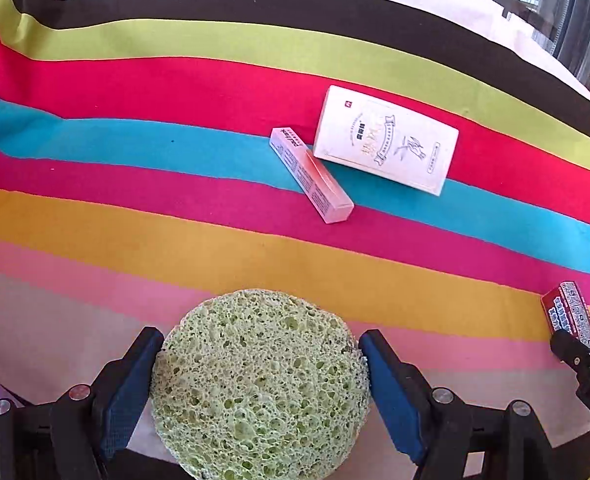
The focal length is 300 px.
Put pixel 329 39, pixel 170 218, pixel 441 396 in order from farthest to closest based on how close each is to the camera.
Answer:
pixel 329 39
pixel 170 218
pixel 441 396

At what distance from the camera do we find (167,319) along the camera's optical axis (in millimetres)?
161

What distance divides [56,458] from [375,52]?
37.4 centimetres

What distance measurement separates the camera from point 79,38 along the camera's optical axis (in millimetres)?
252

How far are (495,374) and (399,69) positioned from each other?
0.31m

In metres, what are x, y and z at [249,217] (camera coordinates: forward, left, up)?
(0.226, 0.034, 0.017)

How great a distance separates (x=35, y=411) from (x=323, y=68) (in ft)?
1.18

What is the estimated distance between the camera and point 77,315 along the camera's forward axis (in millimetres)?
147

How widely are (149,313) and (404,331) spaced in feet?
0.53

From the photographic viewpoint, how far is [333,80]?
0.30 metres

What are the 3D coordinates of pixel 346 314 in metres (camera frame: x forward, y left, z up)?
(0.187, -0.033, -0.047)

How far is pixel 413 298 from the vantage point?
0.20m

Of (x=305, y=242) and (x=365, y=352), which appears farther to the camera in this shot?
(x=305, y=242)

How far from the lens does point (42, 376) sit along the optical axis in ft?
0.38

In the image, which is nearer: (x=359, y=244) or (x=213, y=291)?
(x=213, y=291)

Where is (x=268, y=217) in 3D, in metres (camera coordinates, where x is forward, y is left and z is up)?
(0.229, 0.020, 0.017)

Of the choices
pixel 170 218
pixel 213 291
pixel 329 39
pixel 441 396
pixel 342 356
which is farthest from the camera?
pixel 329 39

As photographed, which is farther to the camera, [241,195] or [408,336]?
[241,195]

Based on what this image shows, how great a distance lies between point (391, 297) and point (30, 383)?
0.24 meters

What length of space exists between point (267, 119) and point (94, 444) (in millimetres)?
328

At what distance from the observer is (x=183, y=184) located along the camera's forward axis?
23.7 centimetres

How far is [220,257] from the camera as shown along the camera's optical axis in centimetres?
19.7

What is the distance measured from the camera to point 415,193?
29.1cm
